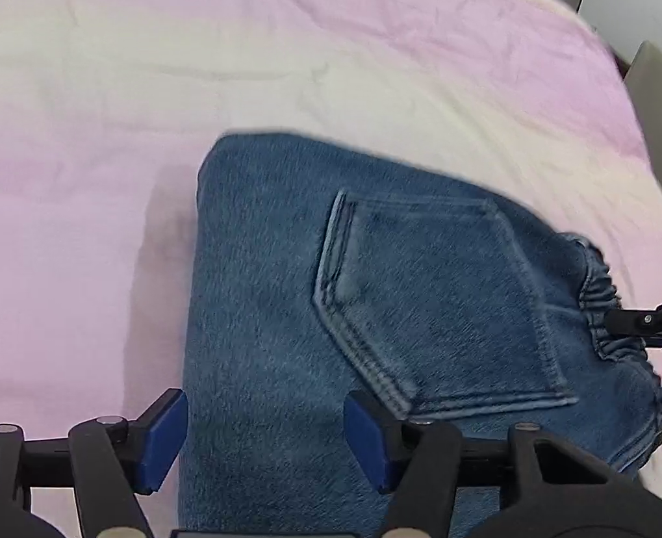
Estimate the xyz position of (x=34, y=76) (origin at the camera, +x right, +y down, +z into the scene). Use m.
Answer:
(-0.221, -0.151, 0.297)

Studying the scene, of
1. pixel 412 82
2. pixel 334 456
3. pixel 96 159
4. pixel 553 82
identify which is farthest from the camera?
pixel 553 82

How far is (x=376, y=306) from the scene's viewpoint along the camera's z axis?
0.208m

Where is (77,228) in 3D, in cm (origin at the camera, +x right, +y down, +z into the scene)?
(-13.4, -2.3, 23.2)

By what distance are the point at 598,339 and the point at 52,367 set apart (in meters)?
0.290

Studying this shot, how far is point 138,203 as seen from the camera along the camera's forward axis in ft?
0.851

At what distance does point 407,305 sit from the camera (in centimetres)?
21.4

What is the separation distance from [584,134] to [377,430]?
2.460 ft

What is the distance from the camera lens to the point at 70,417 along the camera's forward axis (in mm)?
173

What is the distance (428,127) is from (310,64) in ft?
0.436

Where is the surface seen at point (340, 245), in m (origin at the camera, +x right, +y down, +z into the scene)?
(0.004, -0.011, 0.219)

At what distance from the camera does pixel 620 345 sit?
10.00 inches

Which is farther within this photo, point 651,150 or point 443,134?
point 651,150

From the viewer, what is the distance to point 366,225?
23.2 cm

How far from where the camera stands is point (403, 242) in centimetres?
23.4

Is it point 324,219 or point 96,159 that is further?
point 96,159

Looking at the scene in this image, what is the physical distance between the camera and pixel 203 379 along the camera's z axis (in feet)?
0.541

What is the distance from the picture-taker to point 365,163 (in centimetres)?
25.6

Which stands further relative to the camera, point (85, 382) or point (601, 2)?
point (601, 2)

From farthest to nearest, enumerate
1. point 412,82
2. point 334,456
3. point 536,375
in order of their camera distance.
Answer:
point 412,82
point 536,375
point 334,456

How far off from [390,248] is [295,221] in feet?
0.153

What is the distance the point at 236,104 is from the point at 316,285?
8.71 inches

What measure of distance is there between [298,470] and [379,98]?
395 millimetres
